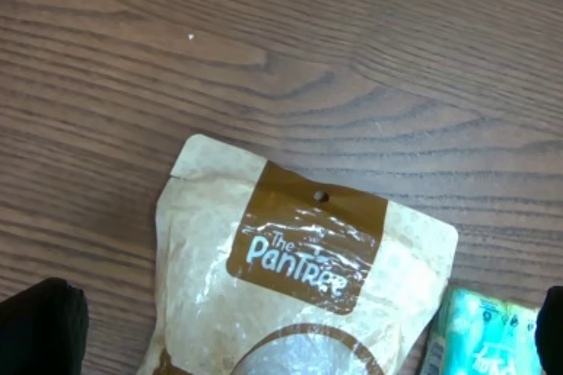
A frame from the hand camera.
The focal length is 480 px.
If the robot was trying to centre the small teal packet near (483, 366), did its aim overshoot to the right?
No
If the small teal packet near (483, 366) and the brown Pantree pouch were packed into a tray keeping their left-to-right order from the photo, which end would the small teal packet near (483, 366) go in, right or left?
Right
